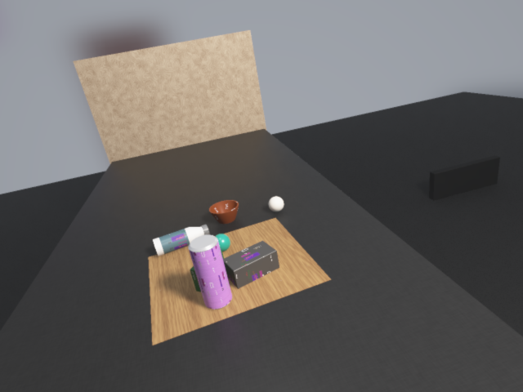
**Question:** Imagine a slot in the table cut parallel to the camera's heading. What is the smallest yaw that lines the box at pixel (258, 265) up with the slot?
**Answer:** 63°

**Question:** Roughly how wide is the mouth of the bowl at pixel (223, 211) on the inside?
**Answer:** 77mm

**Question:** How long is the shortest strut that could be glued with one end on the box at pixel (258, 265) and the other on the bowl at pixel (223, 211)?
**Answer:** 199mm

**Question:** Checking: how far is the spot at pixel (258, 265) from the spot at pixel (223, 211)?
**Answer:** 331mm

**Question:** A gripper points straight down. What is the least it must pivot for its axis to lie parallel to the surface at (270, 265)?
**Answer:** 0°

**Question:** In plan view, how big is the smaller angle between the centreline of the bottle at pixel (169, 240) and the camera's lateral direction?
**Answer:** 24°

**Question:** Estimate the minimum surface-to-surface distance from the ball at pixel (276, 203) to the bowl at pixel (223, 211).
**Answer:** 83mm

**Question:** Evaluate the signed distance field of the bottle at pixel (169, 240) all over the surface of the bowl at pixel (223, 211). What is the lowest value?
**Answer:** 46mm

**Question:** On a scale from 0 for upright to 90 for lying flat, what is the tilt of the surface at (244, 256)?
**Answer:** 90°

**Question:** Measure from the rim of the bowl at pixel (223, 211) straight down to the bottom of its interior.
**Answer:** 39mm

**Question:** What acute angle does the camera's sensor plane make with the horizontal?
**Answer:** 67°

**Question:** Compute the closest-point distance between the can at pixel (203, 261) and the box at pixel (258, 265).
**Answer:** 18mm

